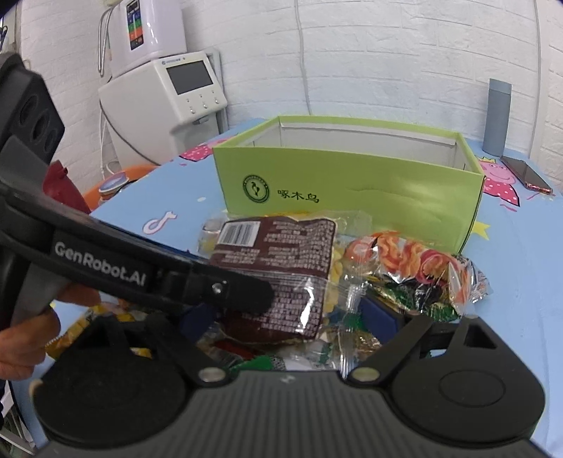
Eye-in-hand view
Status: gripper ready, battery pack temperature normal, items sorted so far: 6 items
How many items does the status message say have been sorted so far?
6 items
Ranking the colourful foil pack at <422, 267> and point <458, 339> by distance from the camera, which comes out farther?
the colourful foil pack at <422, 267>
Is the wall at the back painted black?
No, the wall is white.
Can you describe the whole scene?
A black gripper reaches over a pile of shiny, crinkled packets on a light blue table, with a hand visible at the left. Behind the pile is an open green box with a pale inside. Pale machines with dark screens and a white brick wall are in the background.
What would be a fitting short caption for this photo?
Gripper over a pile of wrappers
